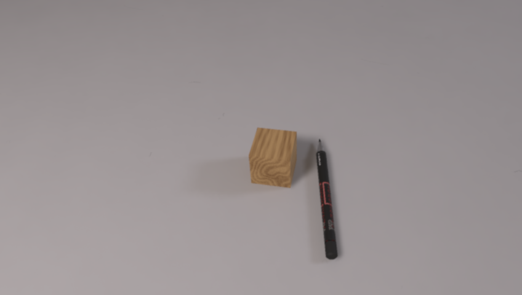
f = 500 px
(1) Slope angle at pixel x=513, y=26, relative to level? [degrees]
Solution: 0°
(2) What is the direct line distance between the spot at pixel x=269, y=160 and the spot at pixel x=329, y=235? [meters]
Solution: 0.063 m
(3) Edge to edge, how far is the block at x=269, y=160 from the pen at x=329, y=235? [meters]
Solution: 0.014 m
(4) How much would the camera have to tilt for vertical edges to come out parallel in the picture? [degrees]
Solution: 45°
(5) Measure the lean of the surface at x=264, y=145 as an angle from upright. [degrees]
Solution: 90°
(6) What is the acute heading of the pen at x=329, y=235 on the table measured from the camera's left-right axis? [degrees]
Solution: 89°
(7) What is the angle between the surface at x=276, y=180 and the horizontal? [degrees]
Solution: 90°
